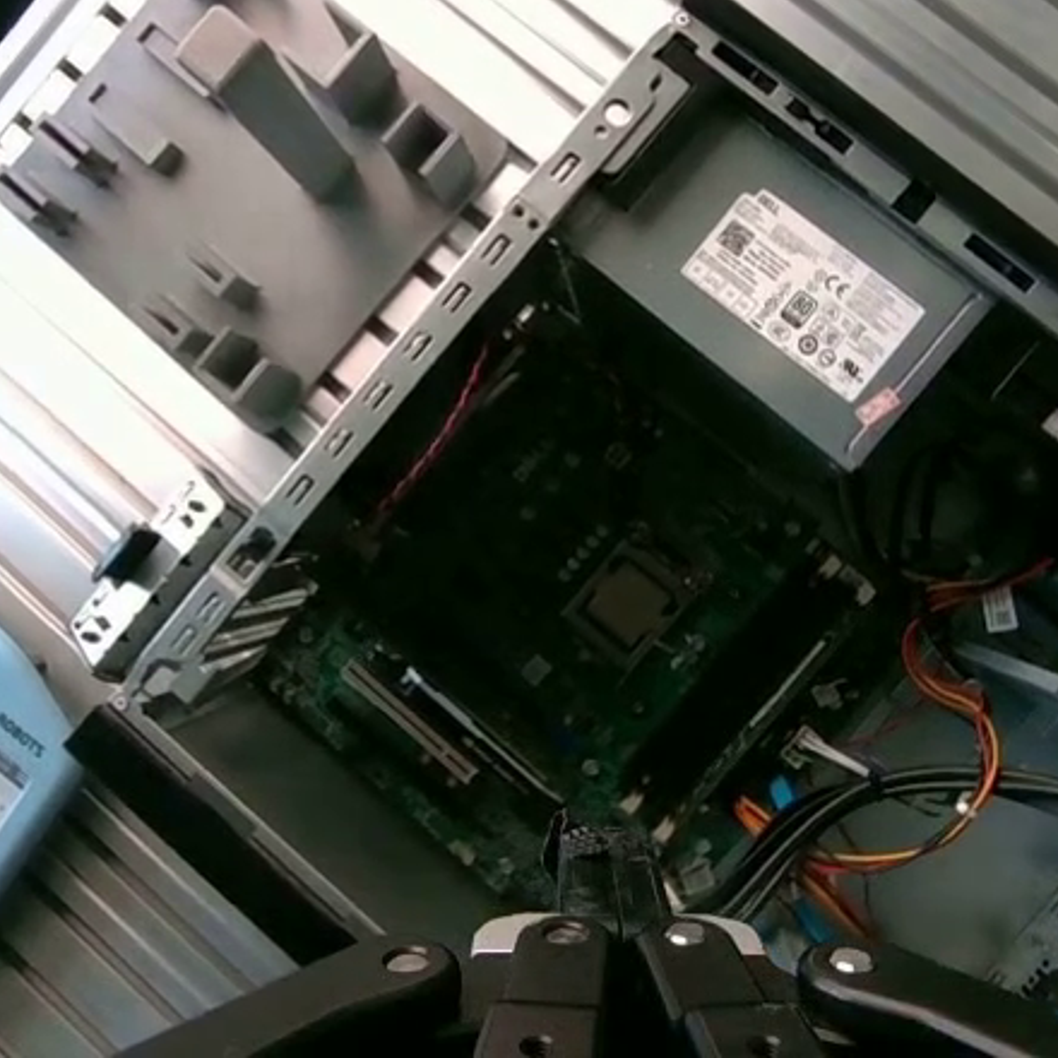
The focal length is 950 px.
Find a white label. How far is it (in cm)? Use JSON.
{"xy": [768, 263], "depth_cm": 34.2}
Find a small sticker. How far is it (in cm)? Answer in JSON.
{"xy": [1001, 619], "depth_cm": 43.0}
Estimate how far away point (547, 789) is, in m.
0.414
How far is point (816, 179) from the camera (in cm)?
34.2
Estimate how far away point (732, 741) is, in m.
0.466
